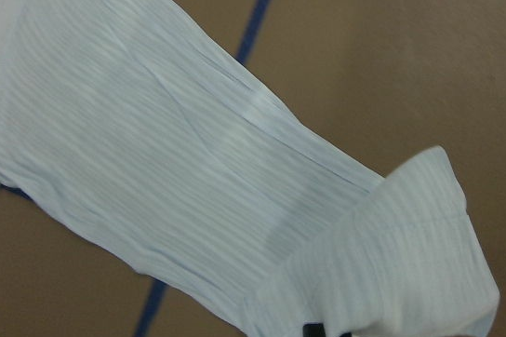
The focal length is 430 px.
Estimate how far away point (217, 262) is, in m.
0.273
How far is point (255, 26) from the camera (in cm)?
31.0
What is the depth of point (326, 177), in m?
0.274
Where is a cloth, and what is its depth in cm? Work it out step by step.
Position in the image: (136, 132)
Edges: (136, 270), (260, 81)
Apparent span = √((260 − 136)² + (270 − 81)²) = 226 px
Actual span ≈ 15.1 cm
Depth = focal length × actual span ÷ apparent span = 430 × 15.1 ÷ 226 = 28.7 cm
